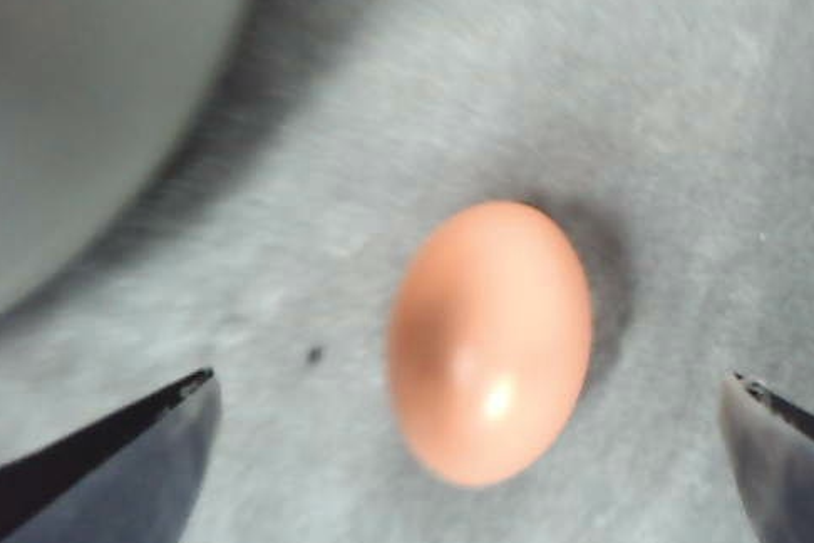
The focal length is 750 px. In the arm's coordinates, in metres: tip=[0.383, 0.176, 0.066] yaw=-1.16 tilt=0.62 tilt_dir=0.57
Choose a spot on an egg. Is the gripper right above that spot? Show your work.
Egg: pixel (491, 325)
Going straight down, the gripper lands at: (489, 392)
Error right in the picture ≈ 0.000 m
Error up in the picture ≈ 0.012 m
Picture right, in the arm's axes = (cos(yaw), sin(yaw)) = (cos(-1.16), sin(-1.16)) = (0.399, -0.917)
Picture up, in the arm's axes = (-sin(yaw), cos(yaw)) = (0.917, 0.399)
Move = error right · picture right + error up · picture up = 0.000 · (0.399, -0.917) + 0.012 · (0.917, 0.399) = (0.011, 0.005) m
New position = tip + move = (0.383, 0.176) + (0.011, 0.005) = (0.394, 0.181) m
Length of the move = √(0.011² + 0.005²) = 0.012 m
Lined up (within 0.02 m)? 0.012 < 0.02, so yes
